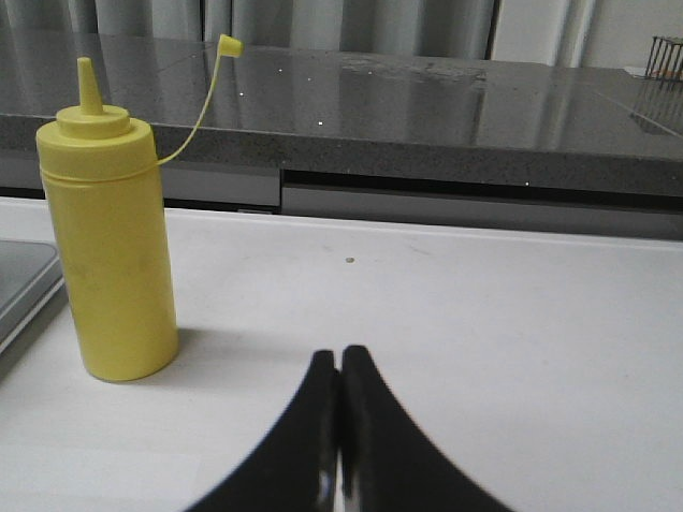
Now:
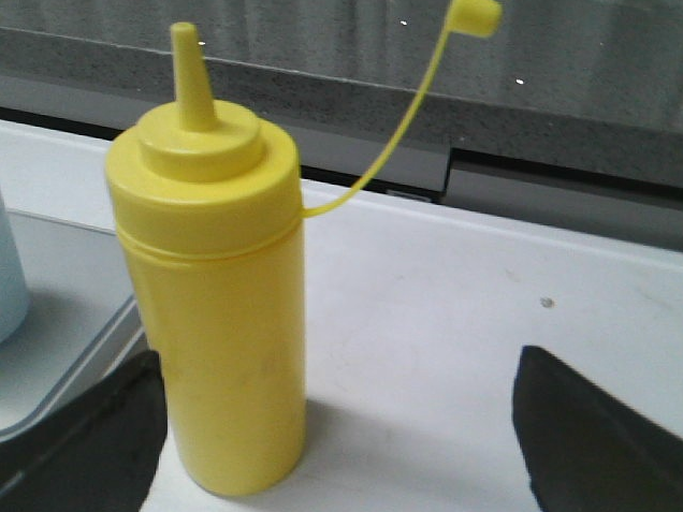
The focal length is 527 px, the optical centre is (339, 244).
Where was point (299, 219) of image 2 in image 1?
[152, 165]
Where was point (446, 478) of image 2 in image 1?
[276, 352]
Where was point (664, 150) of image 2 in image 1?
[410, 156]
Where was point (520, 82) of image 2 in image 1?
[320, 123]
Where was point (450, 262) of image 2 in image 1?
[285, 246]
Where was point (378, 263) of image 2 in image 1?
[231, 251]
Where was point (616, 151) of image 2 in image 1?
[383, 160]
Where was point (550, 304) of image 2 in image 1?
[352, 260]
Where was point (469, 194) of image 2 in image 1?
[299, 205]
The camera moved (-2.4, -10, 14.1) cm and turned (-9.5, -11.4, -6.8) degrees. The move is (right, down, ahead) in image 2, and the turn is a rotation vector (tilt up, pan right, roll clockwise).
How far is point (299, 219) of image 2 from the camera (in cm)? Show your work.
Same point in image 1: (152, 165)
Lens distortion: small
Corrected for the turn = (152, 165) rotated by (9.5, 11.4, 6.8) degrees = (274, 63)
Shift in y = 63 - 219 = -156 px
Pixels from centre = 63 - 244 = -181 px
Depth = (focal length * move down - pixels from centre * move ahead) / shift = (527 * (-10) - (-181) * 14.1) / (-156) = (-5270 - (-2552.1)) / (-156) = -2717.9 / (-156) = 17.4 cm
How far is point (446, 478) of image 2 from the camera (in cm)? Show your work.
Same point in image 1: (276, 352)
Lens distortion: small
Corrected for the turn = (276, 352) rotated by (9.5, 11.4, 6.8) degrees = (375, 261)
Shift in y = 261 - 478 = -217 px
Pixels from centre = 261 - 244 = 17 px
Depth = (focal length * move down - pixels from centre * move ahead) / shift = (527 * (-10) - 17 * 14.1) / (-217) = (-5270 - 239.7) / (-217) = -5509.7 / (-217) = 25.4 cm
